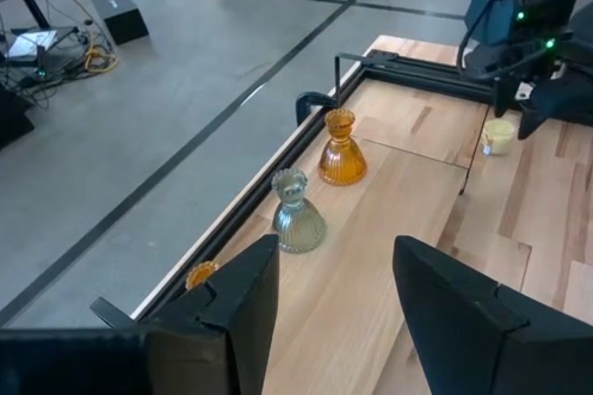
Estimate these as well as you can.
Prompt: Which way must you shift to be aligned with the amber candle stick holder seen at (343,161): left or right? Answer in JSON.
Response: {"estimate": "right"}

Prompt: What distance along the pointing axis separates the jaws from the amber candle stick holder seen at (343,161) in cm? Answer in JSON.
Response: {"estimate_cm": 40.9}

